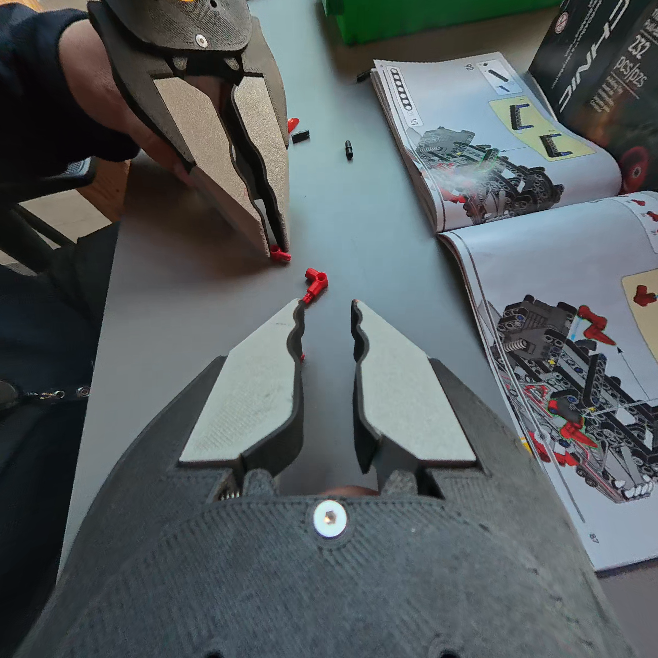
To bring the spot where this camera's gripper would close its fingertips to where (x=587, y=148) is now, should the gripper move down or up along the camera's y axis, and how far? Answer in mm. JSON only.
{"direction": "up", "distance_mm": 114}

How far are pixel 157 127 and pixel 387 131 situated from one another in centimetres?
18.3

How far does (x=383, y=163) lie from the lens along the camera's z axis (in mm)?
225

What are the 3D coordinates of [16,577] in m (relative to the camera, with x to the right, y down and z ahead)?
(-0.215, 0.171, 0.190)

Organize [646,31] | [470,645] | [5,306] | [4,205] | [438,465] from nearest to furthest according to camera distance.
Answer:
1. [470,645]
2. [438,465]
3. [646,31]
4. [5,306]
5. [4,205]

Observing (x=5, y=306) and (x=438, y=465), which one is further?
(x=5, y=306)

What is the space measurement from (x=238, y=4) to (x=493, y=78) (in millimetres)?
223

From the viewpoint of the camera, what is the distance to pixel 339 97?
26.3 cm

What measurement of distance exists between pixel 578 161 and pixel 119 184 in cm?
108.3

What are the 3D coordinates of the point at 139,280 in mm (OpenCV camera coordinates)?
(-137, -35, 199)

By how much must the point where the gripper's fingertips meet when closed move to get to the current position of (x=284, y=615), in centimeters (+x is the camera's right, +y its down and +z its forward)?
(-0.6, 5.5, -11.3)

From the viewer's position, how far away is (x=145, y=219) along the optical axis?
8.72 inches

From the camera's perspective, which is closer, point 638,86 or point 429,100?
point 638,86

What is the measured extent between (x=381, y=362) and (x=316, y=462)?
8.2 centimetres

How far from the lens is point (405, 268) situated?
0.186 metres

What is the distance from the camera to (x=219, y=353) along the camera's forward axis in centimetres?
17.3

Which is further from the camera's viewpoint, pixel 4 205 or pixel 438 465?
pixel 4 205

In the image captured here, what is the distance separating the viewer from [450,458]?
2.53 inches

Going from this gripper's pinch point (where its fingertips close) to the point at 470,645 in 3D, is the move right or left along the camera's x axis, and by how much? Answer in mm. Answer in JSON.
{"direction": "right", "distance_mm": 19}

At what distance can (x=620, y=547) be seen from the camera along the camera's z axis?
122 mm

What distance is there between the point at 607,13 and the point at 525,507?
0.308m

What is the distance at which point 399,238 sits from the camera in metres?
0.195

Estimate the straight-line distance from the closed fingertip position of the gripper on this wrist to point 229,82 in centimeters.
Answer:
15.1

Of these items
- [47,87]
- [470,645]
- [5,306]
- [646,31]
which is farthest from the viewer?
[5,306]

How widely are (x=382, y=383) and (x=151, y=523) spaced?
0.206 ft

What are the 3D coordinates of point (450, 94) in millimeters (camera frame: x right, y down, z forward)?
(107, -206, 243)

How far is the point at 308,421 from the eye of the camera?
153 millimetres
